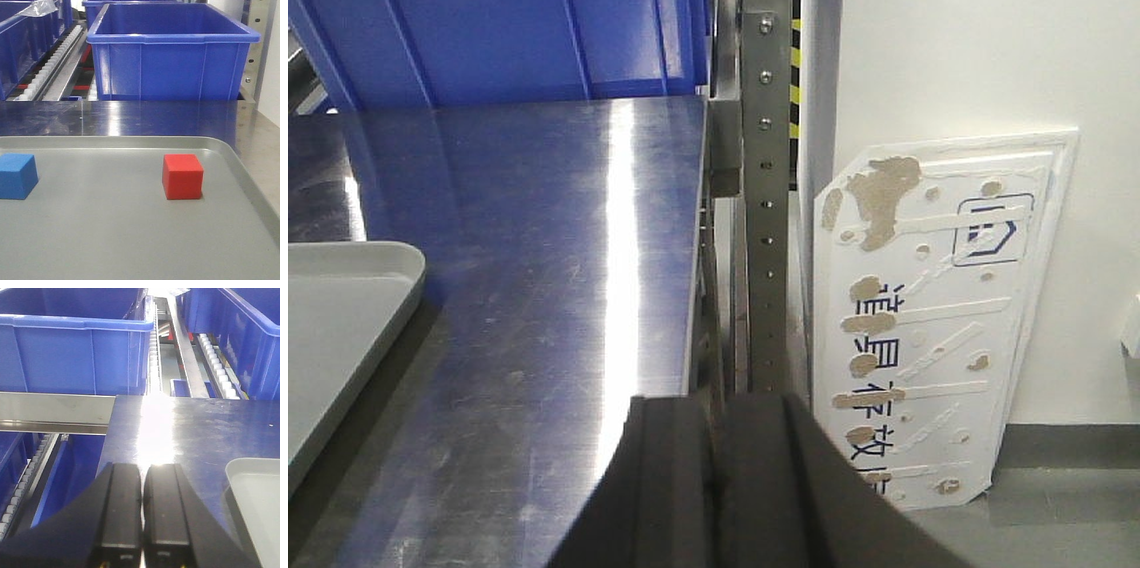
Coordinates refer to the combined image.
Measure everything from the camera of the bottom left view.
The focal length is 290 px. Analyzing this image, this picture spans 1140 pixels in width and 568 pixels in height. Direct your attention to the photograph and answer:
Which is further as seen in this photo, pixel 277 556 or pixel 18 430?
pixel 18 430

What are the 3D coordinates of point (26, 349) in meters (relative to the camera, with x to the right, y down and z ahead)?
(-0.203, -0.141, 0.511)

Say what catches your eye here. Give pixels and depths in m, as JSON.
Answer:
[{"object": "shelf", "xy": [37, 411], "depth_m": 0.590}]

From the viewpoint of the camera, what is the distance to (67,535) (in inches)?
2.80

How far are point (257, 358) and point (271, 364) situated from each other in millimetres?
32

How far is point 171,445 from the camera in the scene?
40.1cm

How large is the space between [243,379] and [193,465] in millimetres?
323

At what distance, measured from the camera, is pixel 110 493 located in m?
0.10

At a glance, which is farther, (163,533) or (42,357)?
(42,357)

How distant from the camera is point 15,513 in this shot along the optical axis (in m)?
0.99

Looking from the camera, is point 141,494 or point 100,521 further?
point 141,494

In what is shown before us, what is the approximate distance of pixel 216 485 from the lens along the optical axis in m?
0.33

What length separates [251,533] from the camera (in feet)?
0.89

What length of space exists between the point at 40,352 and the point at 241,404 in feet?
1.23

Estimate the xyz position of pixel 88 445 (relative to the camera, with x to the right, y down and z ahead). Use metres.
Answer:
(-0.198, 0.068, 1.110)

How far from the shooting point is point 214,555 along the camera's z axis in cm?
6.9

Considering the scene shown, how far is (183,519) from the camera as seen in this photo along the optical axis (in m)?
0.08
